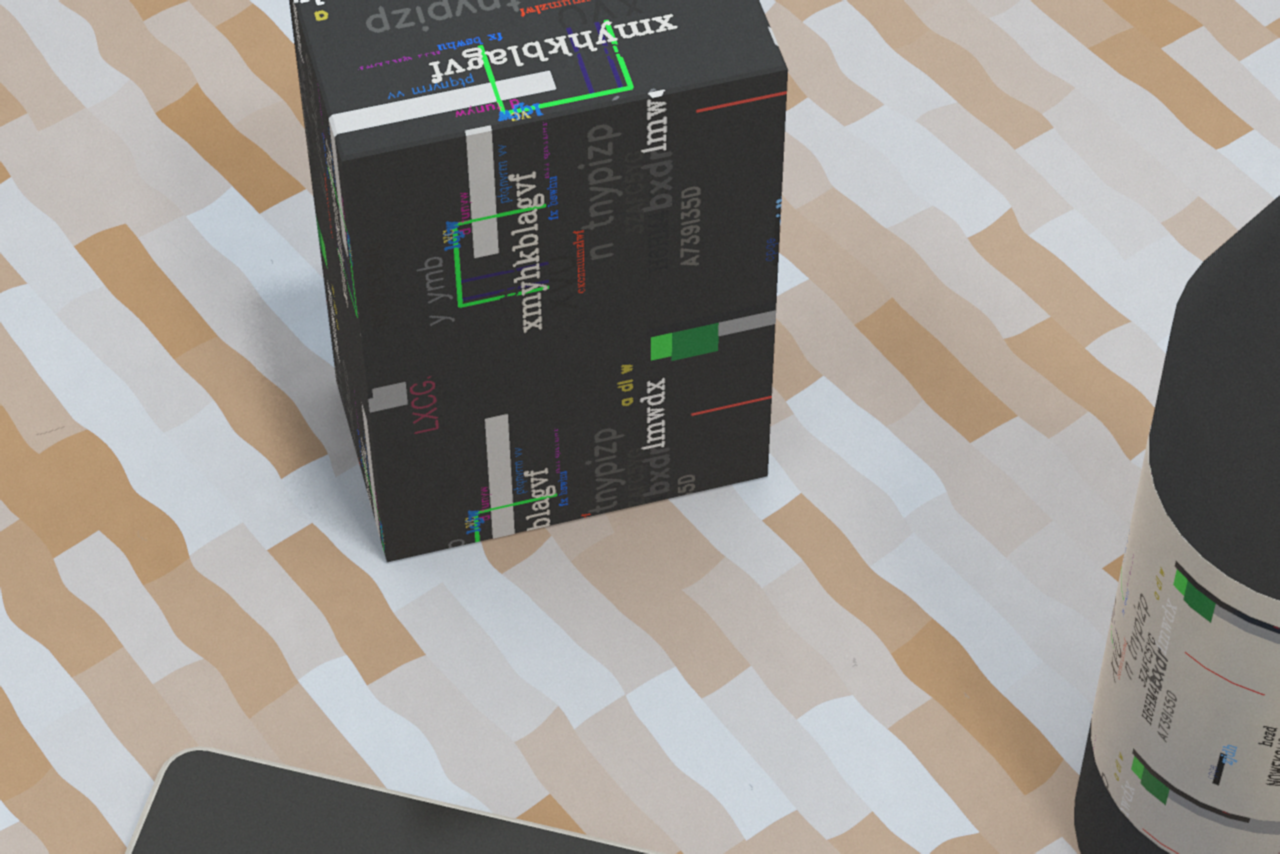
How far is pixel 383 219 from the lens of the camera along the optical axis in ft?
2.431

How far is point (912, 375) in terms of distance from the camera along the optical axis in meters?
0.885

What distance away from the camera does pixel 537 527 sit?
2.798 feet

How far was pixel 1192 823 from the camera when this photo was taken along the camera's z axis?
73.5 cm

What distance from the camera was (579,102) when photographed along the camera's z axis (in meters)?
0.731

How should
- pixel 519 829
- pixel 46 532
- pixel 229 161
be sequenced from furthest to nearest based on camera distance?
pixel 229 161
pixel 46 532
pixel 519 829

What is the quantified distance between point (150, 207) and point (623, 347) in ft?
0.604

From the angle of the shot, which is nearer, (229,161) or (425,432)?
(425,432)

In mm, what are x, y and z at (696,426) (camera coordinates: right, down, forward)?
(14, 0, 837)

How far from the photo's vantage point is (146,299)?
901 millimetres

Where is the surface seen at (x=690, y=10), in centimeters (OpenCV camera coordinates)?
(1.2, -9.6, 74.9)

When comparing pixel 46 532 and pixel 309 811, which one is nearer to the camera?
pixel 309 811

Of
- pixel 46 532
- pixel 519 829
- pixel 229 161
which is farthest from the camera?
pixel 229 161

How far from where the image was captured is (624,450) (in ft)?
2.744

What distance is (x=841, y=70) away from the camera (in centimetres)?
95.2

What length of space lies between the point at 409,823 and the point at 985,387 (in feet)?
0.671

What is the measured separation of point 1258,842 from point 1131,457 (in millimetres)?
160

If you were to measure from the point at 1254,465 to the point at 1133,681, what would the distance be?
0.101 metres

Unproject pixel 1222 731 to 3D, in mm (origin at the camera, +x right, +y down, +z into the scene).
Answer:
(125, 66, 703)

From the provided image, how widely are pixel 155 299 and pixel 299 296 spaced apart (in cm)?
4.0

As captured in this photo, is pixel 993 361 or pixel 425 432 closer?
pixel 425 432

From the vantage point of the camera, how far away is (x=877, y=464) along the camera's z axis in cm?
86.7

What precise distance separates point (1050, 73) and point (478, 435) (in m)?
0.235
